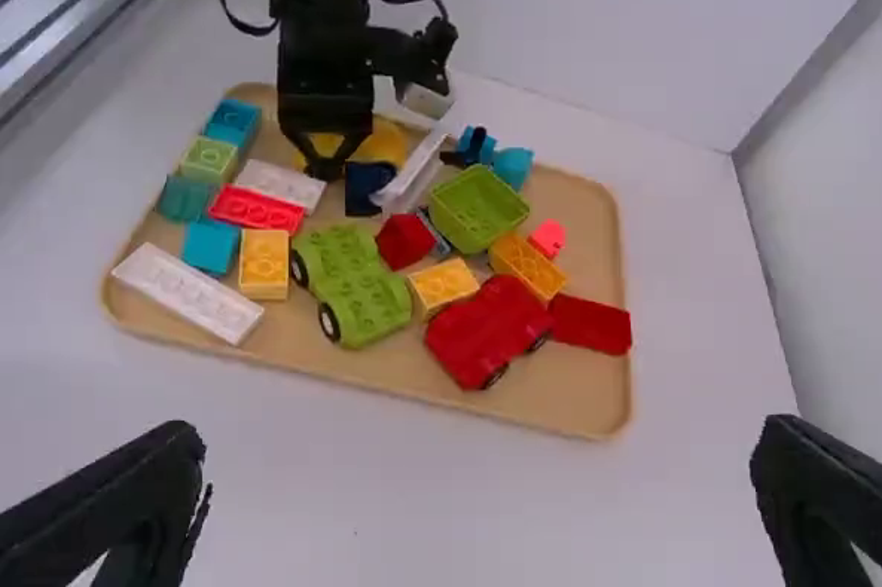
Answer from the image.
Left/right offset of the tray at (562, 390) with respect to the end effector?
A. left 6.2 centimetres
B. right 6.2 centimetres
Answer: B
Q: how far are the fingertips from the studded yellow block at (262, 268)?
A. 113.4 centimetres
B. 19.1 centimetres
C. 34.6 centimetres
D. 62.6 centimetres
Answer: C
How far do the fingertips need to slide left or right to match up with the green car at (365, 297)?
A. left 8.1 centimetres
B. right 8.1 centimetres
Answer: A
Can you tell me the distance from the gripper's fingers to the white block at (150, 271)?
A. 18.1 centimetres
B. 36.8 centimetres
Answer: B
Along the approach vector, what's the offset from the TCP to the green car at (365, 297)?
A. 13.4 centimetres
B. 6.4 centimetres
C. 59.0 centimetres
D. 28.1 centimetres
Answer: D
Quick check: fingertips to the tray at (562, 390), along the approach axis, how far?
A. 150.4 centimetres
B. 27.4 centimetres
C. 85.2 centimetres
D. 48.3 centimetres
Answer: B
